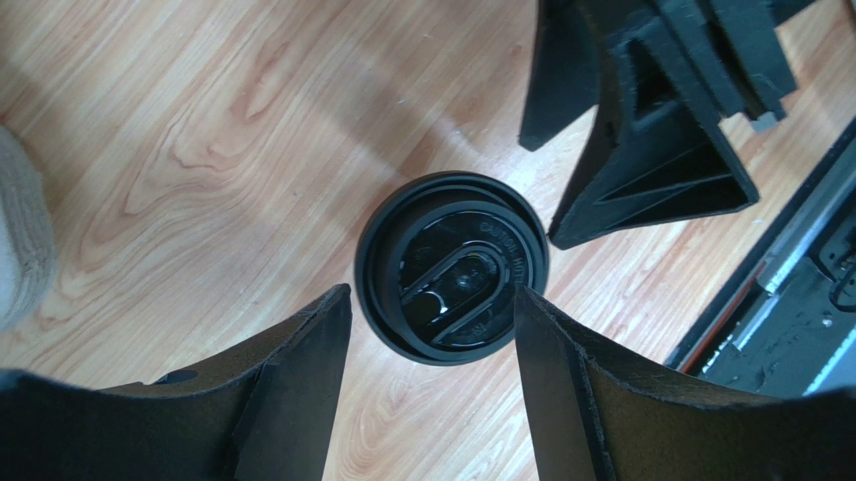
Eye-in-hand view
In gripper-forward terms, how far away is the black lid from the tips?
3.2 centimeters
how much do we shift the wrist sideways to center the fingers on the black lid
Right by 0.8 centimeters
